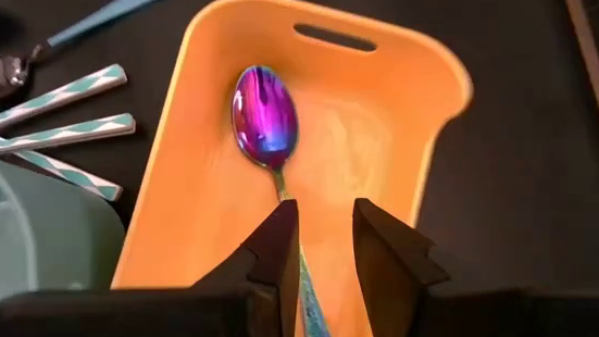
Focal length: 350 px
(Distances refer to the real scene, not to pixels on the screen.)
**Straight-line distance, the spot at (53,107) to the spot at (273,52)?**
15.5 cm

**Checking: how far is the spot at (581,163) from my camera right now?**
25.6 cm

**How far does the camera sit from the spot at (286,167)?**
23.9 cm

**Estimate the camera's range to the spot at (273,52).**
21.6 cm

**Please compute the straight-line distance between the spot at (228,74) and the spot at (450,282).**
18.9 cm

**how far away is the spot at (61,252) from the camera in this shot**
13.5 cm

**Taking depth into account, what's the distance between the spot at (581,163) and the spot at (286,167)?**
20.9 cm

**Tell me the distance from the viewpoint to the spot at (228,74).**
21.9 cm

